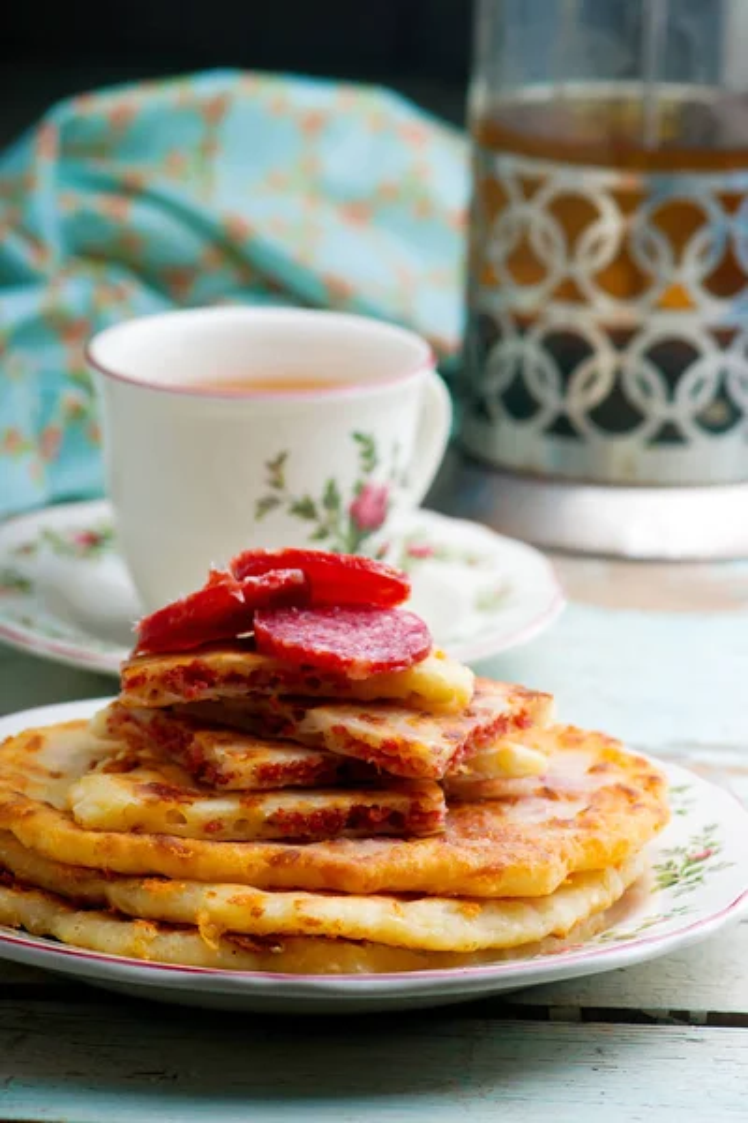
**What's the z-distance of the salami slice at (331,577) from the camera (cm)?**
68.3 cm

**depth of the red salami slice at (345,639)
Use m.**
0.666 m

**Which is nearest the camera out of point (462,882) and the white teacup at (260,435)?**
Point (462,882)

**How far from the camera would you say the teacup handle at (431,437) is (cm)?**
93.8 cm

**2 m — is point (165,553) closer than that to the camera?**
Yes

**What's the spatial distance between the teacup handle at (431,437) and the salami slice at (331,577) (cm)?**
26.0 cm

